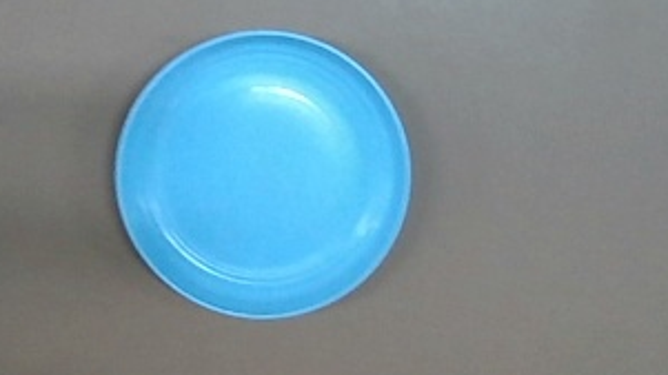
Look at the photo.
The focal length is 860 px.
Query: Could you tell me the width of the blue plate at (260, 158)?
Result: 0.198 metres
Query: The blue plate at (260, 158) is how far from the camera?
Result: 0.596 metres
